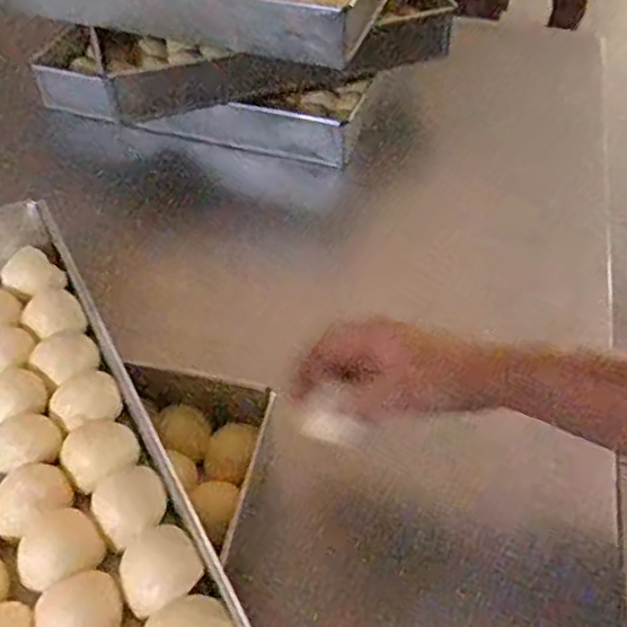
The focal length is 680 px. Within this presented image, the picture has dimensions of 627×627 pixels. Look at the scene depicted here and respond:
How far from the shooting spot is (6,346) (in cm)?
49.6

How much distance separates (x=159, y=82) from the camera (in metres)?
0.765

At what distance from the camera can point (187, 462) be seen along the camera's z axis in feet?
1.636

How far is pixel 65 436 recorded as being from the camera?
1.461 ft

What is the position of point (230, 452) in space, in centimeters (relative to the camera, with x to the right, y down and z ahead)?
(-5.9, 9.9, 49.9)

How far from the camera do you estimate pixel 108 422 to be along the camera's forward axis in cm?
45.1

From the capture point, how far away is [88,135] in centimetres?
83.9

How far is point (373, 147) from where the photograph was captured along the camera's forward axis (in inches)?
30.77

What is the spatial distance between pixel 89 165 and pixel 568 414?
66.7cm

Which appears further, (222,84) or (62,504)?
(222,84)

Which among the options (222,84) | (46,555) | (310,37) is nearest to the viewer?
(46,555)

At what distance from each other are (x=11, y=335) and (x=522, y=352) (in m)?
0.359

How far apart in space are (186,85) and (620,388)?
1.835ft

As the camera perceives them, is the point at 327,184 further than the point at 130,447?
Yes

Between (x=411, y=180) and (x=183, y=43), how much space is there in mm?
302

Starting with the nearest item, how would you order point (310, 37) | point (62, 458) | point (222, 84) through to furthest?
point (62, 458) → point (310, 37) → point (222, 84)

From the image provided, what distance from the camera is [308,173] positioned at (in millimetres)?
793

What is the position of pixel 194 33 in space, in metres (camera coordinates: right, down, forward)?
(-0.129, -0.304, 0.719)

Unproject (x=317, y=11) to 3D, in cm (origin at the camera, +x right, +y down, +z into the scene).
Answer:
(0.4, -28.7, 62.9)

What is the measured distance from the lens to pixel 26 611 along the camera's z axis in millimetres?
380

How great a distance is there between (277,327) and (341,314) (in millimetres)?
89

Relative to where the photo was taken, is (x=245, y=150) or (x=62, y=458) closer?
(x=62, y=458)

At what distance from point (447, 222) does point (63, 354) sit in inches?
19.16
